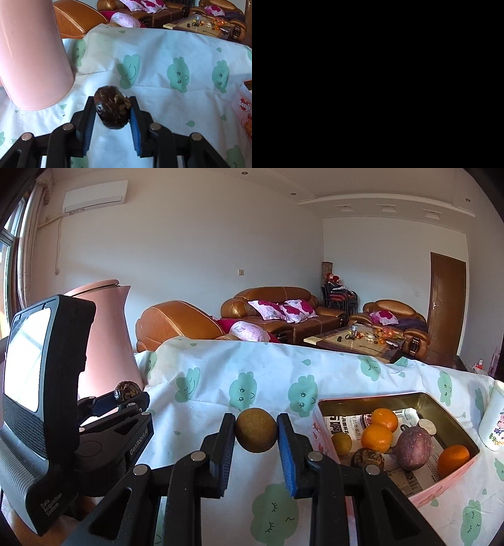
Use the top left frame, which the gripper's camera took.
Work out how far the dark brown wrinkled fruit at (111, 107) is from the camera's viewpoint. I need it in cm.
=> 9.7cm
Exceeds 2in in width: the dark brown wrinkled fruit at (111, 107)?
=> no
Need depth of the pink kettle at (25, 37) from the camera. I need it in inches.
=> 6.0in
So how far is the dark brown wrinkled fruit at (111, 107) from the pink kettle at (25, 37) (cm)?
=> 14.2cm
